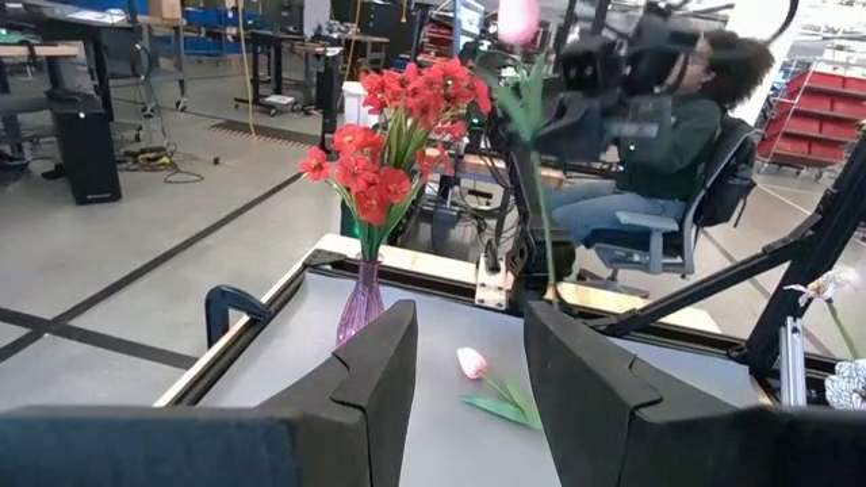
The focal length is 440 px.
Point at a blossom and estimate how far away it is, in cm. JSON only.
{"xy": [474, 364], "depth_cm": 57.7}
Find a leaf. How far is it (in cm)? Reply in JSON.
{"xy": [494, 406], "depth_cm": 52.3}
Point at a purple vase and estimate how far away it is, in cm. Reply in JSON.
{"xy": [366, 306], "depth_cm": 53.6}
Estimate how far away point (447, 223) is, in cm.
278.4
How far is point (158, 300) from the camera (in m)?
1.986
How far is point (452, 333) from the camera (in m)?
0.644
